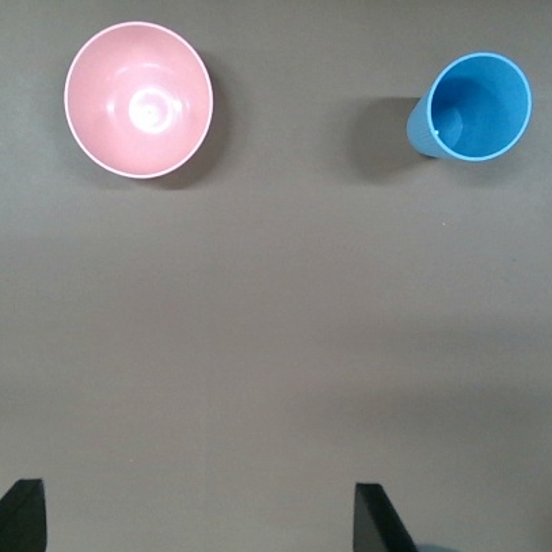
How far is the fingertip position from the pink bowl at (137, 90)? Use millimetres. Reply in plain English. The fingertips are 447 millimeters from the pink bowl at (137, 90).
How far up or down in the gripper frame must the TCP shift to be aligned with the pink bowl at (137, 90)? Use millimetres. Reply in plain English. In the tool frame, the vertical correction needed to align with the pink bowl at (137, 90) is 226 millimeters up.
